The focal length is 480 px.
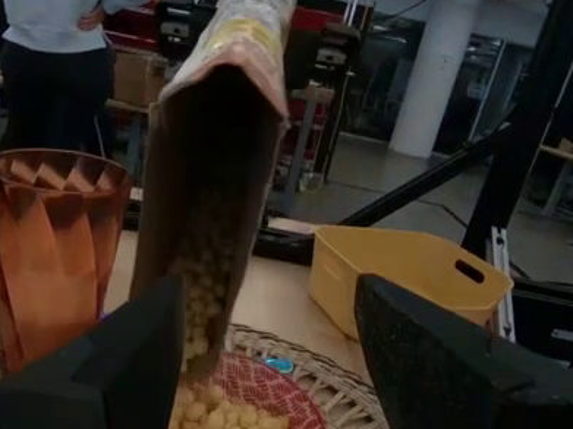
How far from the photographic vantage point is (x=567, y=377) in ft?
0.21

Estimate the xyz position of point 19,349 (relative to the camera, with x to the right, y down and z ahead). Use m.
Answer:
(-0.176, 0.089, 0.295)

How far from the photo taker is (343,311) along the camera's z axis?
494 millimetres

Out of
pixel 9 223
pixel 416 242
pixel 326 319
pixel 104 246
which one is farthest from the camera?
pixel 416 242

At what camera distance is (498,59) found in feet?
17.61

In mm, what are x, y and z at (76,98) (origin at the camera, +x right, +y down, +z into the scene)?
(-902, -499, 1955)

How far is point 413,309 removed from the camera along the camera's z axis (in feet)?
0.28

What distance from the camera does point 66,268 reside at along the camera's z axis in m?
0.28

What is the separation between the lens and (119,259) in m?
0.53

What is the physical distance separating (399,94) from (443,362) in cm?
562.9

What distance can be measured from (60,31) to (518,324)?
6.132ft

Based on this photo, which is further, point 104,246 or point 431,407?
point 104,246

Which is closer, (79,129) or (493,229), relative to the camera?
(493,229)

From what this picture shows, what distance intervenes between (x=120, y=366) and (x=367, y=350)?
0.06m

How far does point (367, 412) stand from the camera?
382mm

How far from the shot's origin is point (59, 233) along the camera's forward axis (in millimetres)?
265

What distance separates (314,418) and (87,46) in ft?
6.47
